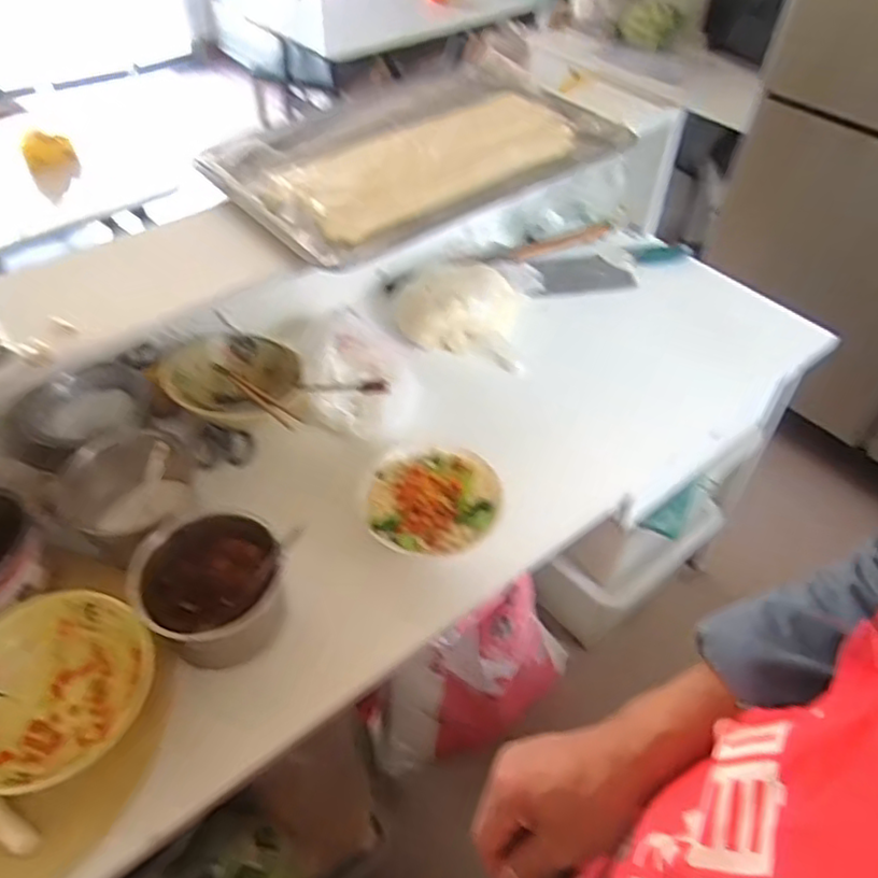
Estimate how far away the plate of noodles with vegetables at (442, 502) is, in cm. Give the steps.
Edges: (366, 502), (502, 502)
Real span ≈ 16.7 cm
Span in the image = 502 − 366 = 136 px
Focal length ≈ 700 px
Depth = focal length × real span / span in the image = 700 × 16.7 / 136 = 86.0 cm
